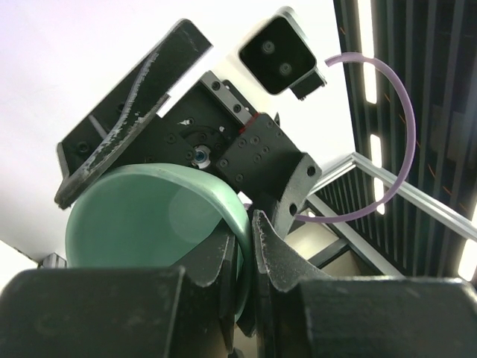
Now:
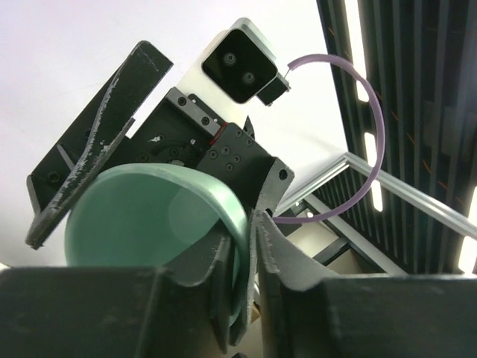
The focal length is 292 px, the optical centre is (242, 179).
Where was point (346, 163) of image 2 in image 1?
[353, 163]
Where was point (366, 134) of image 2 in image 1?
[372, 136]
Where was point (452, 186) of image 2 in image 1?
[457, 192]
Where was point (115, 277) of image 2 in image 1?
on the gripper
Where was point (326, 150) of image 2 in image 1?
[334, 150]
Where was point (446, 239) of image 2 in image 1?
[448, 243]
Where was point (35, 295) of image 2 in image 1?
on the gripper
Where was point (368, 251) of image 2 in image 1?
[368, 253]
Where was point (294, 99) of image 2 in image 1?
hidden
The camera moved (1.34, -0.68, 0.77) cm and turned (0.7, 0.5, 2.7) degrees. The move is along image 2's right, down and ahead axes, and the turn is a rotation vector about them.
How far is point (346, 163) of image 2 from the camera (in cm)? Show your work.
In image 1: (353, 163)
Lens distortion: small
Without the rotation = (353, 163) rotated by (-0.7, -0.5, -2.7) degrees = (349, 161)
Shift in x = 349 − 346 = 3 px, too small to triangulate
Depth ≈ 100.9 cm
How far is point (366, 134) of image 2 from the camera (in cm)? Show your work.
In image 1: (372, 136)
Lens distortion: small
Without the rotation = (372, 136) rotated by (-0.7, -0.5, -2.7) degrees = (367, 134)
Shift in x = 367 − 366 = 1 px, too small to triangulate
Depth ≈ 291.1 cm
